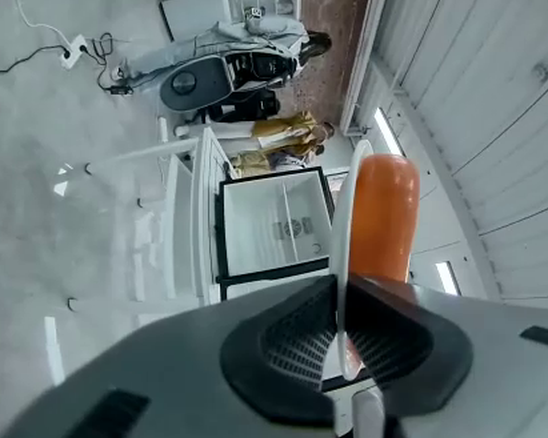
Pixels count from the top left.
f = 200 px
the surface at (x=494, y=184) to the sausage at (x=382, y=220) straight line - 79.9 inches.
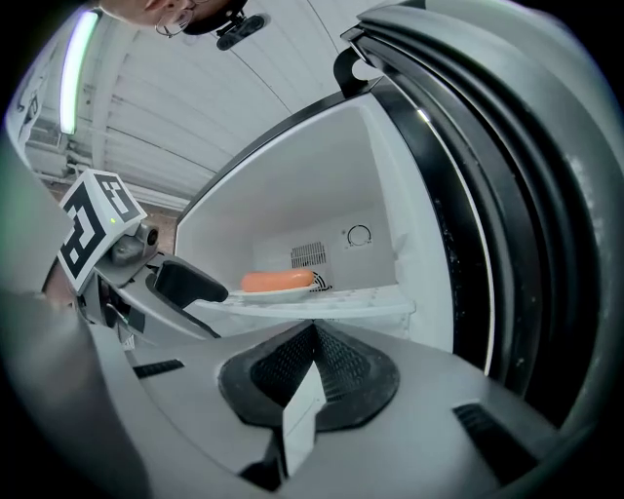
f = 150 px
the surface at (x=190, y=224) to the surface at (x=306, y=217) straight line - 8.9 inches.
